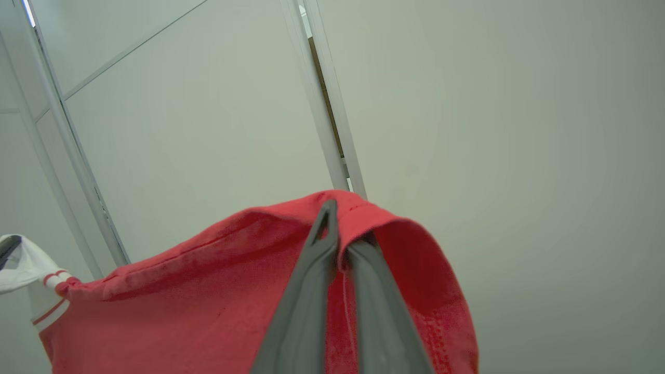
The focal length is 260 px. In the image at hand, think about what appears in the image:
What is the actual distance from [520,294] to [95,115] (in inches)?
54.82

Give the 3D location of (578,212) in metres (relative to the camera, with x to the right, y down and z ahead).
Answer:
(0.499, 0.055, 0.504)

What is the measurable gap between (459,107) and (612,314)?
1.830 ft

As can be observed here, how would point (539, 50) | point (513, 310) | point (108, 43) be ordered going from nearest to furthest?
point (539, 50), point (513, 310), point (108, 43)

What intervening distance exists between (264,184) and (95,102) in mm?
704

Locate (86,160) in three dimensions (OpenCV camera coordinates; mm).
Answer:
(-932, -96, 945)

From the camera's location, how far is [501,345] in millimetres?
611

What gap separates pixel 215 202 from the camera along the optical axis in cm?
80.0

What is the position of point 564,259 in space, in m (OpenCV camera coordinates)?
(0.494, 0.159, 0.530)

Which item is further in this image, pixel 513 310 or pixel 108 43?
pixel 108 43

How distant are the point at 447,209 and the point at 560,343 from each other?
1.344ft

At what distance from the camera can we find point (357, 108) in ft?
1.97

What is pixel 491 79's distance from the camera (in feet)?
1.65

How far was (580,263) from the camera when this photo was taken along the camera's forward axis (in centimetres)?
52.2

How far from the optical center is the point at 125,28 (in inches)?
29.78

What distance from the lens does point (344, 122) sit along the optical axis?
617mm

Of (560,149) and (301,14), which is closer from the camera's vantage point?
(560,149)

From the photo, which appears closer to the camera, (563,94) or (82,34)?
(563,94)

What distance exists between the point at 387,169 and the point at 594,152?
15.62 inches

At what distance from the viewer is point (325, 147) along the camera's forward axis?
650 mm

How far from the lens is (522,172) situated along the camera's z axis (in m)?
0.52

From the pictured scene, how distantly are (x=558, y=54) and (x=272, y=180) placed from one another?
2.239ft

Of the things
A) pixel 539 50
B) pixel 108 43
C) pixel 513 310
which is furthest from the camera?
pixel 108 43
